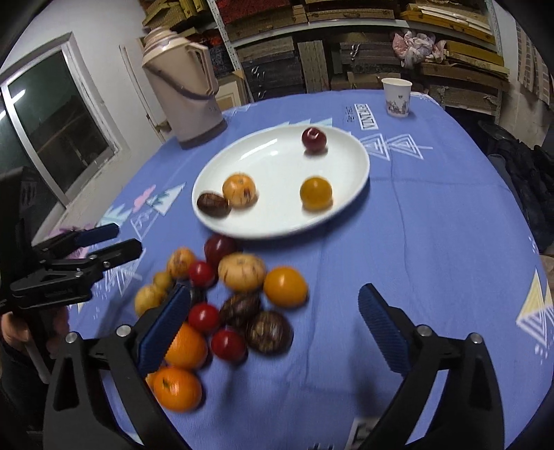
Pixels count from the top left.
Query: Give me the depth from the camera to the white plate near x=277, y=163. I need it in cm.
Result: about 34.2 centimeters
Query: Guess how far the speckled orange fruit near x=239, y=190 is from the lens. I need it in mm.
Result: about 265 millimeters
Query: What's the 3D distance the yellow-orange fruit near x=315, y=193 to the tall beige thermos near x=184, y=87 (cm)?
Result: about 44.3 centimeters
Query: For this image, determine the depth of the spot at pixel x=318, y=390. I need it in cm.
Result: about 13.1 centimeters
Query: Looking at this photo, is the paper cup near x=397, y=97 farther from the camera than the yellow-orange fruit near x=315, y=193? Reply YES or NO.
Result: YES
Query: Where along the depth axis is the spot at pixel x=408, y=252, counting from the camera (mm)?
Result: about 185 millimeters
